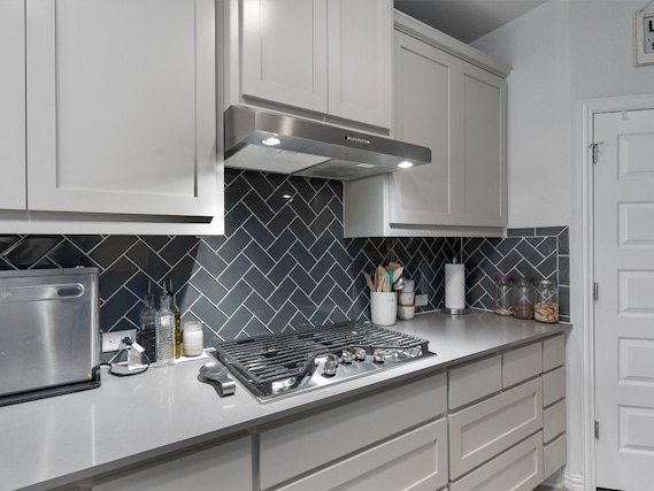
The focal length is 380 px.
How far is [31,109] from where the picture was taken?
92 cm

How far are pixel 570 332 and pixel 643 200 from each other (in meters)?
0.76

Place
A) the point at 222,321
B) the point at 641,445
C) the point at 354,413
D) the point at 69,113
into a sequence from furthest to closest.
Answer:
the point at 641,445
the point at 222,321
the point at 354,413
the point at 69,113

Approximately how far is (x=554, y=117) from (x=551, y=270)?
2.79 feet

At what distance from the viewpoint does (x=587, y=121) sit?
2.04 m

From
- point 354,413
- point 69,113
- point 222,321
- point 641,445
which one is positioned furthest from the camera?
point 641,445

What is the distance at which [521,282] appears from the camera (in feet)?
7.28

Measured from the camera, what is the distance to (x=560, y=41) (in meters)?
2.13

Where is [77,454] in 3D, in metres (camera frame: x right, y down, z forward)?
(-0.53, 0.44, 0.78)

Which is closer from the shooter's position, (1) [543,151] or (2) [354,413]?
(2) [354,413]

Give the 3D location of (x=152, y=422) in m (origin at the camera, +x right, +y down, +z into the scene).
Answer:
(-0.44, 0.44, 0.92)

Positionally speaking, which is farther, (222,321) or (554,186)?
(554,186)

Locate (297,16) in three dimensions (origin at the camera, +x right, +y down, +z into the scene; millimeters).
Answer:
(-108, -812, 1337)

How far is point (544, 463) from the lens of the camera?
1.92m

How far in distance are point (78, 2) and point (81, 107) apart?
0.27 metres

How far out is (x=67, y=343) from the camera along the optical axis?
1.09m

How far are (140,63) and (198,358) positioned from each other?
102 cm

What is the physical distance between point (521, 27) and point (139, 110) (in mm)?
2242

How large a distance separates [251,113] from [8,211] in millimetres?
678

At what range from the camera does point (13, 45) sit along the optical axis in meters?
0.89

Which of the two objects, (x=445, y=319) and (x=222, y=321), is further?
(x=445, y=319)

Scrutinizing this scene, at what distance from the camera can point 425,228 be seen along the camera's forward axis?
1.86 m

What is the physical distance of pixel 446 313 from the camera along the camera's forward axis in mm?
2331
